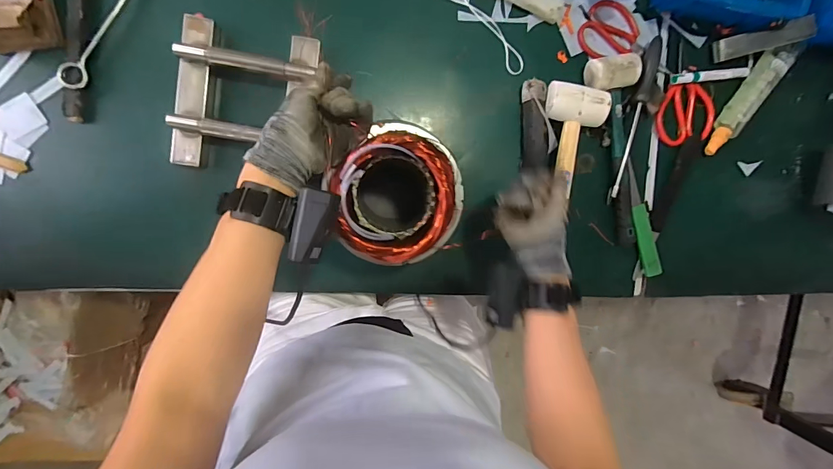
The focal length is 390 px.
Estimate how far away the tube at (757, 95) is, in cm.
61.2
